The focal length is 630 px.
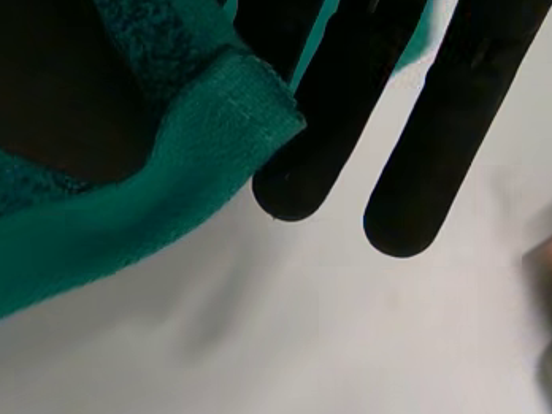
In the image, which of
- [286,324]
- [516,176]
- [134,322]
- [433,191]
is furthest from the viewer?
[516,176]

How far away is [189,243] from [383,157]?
11.4cm

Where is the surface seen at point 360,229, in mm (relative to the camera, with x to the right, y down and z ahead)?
(34, 9, 262)

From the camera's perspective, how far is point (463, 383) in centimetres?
27.3

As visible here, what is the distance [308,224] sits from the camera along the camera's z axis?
24.5 cm

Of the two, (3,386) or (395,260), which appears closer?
(3,386)

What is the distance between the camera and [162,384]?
0.605ft

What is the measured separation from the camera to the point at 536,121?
388 mm

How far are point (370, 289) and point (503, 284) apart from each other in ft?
0.307

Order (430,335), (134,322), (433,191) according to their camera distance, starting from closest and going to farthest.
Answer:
(433,191), (134,322), (430,335)

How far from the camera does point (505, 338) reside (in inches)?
11.87

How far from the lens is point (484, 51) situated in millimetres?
128

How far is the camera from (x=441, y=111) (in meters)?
0.131

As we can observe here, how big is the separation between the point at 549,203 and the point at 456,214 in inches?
3.54

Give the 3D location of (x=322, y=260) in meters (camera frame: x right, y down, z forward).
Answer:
(0.018, 0.021, 0.243)

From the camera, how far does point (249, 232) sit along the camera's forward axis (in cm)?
22.4

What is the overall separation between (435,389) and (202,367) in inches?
4.43

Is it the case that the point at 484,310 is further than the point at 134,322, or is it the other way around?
the point at 484,310

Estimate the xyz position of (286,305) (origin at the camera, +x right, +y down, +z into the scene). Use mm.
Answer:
(3, 35, 225)

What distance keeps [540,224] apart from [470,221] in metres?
0.063

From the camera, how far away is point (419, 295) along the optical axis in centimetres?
27.2

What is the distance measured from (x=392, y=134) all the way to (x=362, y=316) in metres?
0.092

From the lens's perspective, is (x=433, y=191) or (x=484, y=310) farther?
(x=484, y=310)
